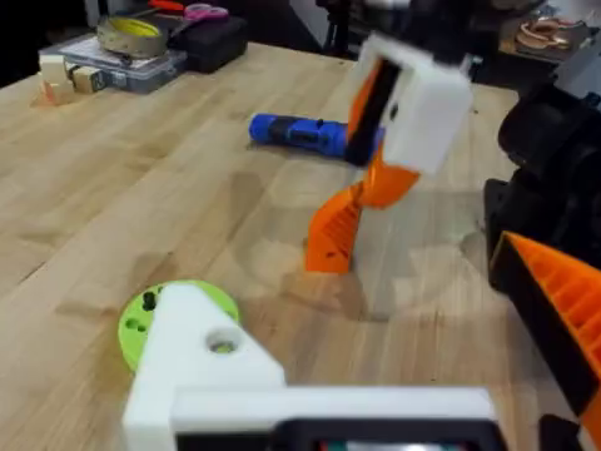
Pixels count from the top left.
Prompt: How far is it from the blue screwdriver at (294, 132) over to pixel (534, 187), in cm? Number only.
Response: 27.7

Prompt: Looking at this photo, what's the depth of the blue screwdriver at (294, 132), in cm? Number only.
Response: 57.4

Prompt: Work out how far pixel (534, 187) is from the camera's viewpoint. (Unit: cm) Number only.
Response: 43.8

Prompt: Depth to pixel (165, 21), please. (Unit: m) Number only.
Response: 0.805

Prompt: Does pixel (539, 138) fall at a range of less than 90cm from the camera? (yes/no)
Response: Yes

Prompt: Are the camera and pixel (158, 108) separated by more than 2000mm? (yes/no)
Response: No

